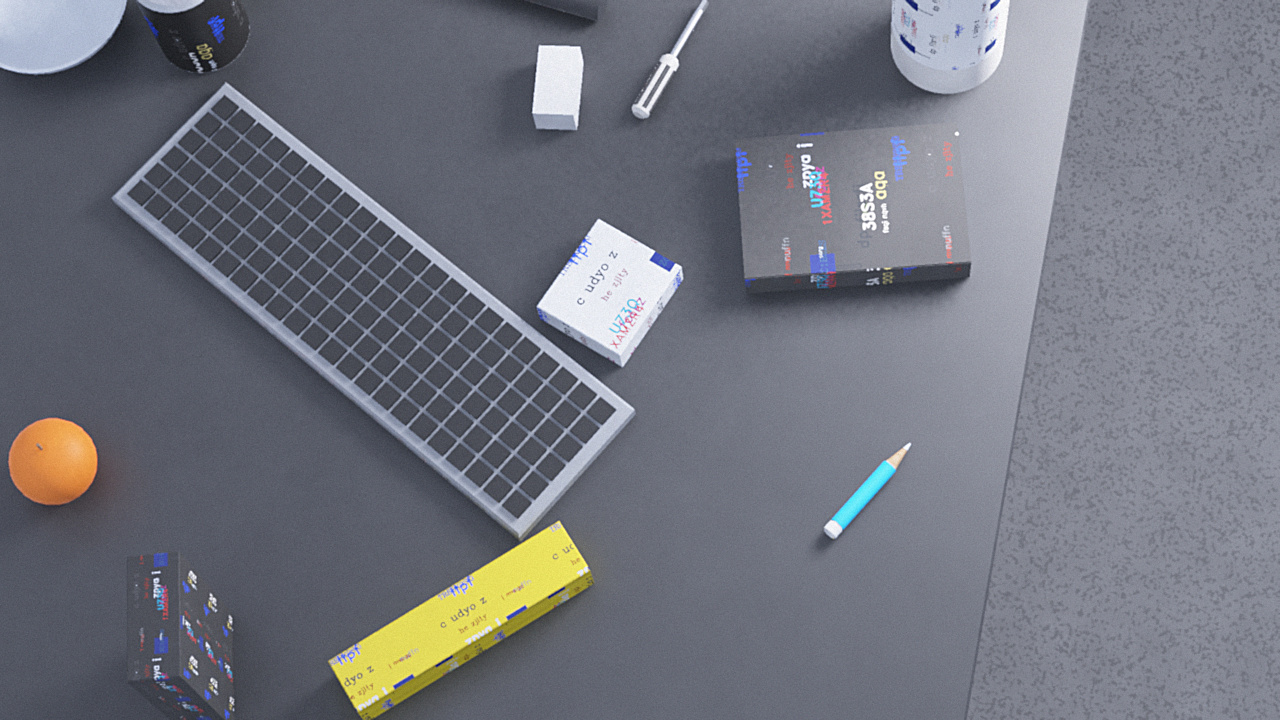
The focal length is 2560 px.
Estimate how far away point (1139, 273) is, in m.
2.700
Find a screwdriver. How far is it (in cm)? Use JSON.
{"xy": [664, 70], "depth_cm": 201.0}
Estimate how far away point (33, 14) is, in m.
2.083
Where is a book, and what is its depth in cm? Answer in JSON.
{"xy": [852, 208], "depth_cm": 194.3}
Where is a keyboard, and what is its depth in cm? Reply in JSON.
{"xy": [375, 310], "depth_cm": 195.5}
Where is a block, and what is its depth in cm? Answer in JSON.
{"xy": [558, 87], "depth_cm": 199.9}
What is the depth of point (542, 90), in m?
1.999
